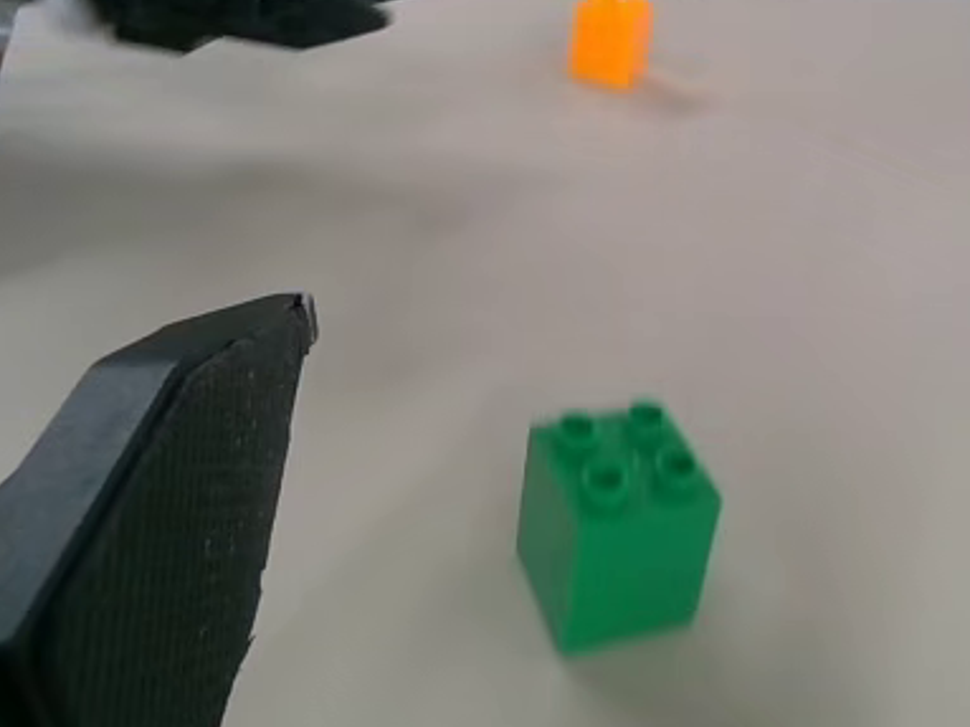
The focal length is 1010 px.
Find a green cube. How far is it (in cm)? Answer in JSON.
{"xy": [616, 525], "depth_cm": 19.3}
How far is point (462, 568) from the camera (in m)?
0.227
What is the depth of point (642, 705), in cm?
20.3
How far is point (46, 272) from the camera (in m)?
0.301
